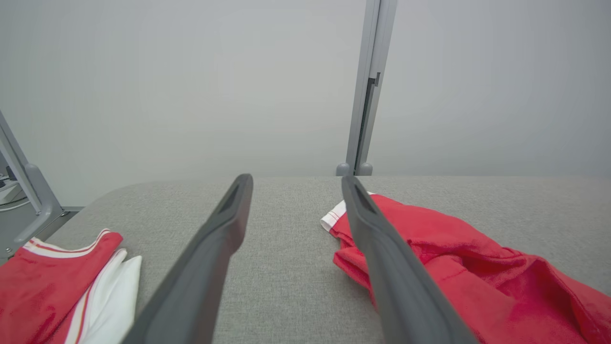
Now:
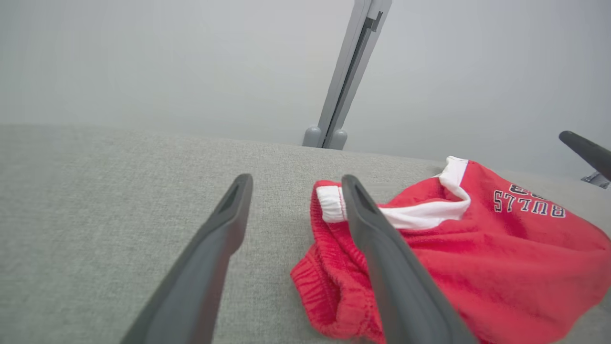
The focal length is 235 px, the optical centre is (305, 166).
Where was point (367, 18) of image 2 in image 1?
[369, 78]
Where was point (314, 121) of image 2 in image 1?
[342, 159]
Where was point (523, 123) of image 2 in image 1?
[536, 133]
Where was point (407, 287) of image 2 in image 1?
on the gripper
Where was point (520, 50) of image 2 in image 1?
[506, 75]
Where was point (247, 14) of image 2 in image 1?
[284, 93]
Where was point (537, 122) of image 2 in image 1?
[551, 130]
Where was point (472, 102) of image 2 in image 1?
[478, 123]
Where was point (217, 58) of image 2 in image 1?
[265, 124]
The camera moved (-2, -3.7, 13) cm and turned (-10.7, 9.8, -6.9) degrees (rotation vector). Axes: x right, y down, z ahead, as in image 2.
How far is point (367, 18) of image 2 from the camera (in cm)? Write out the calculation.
Same point in image 1: (369, 78)
Lens distortion: small
Corrected for the turn = (369, 78) rotated by (10.7, -9.8, 6.9) degrees = (344, 35)
Disparity in x = 344 - 367 = -23 px
Pixels from centre = 344 - 305 = 39 px
Depth = (focal length × move right - pixels from centre × move ahead) / disparity = (235 × (-2) - 39 × 13) / (-23) = (-470 - 507) / (-23) = -977 / (-23) = 42.5 cm
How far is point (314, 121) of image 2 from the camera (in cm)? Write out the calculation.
Same point in image 1: (342, 159)
Lens distortion: small
Corrected for the turn = (342, 159) rotated by (10.7, -9.8, 6.9) degrees = (305, 117)
Disparity in x = 305 - 314 = -9 px, too small to triangulate
Depth by eye ≈ 55.6 cm
